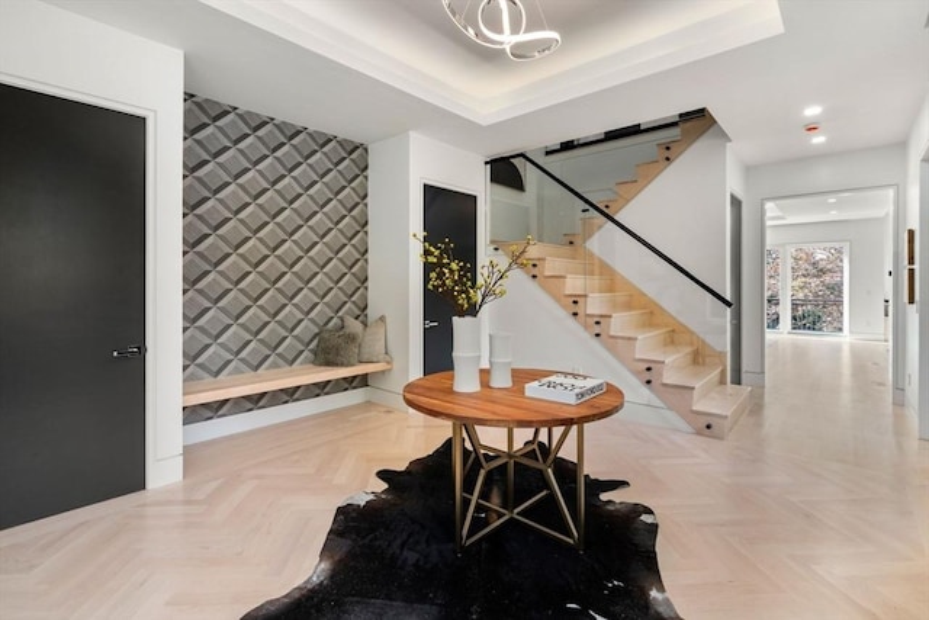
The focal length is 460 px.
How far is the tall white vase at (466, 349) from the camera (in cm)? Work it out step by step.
Endpoints: (466, 316), (466, 392)
Actual size ≈ 38.1 cm
Size in pixels = 392 - 316 = 76 px
Distance from the camera = focal length × actual size / size in pixels = 460 × 38.1 / 76 = 230.6 cm
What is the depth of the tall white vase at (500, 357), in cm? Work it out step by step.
Endpoints: (500, 332), (500, 388)
Actual size ≈ 29.3 cm
Size in pixels = 388 - 332 = 56 px
Distance from the camera = focal length × actual size / size in pixels = 460 × 29.3 / 56 = 240.7 cm
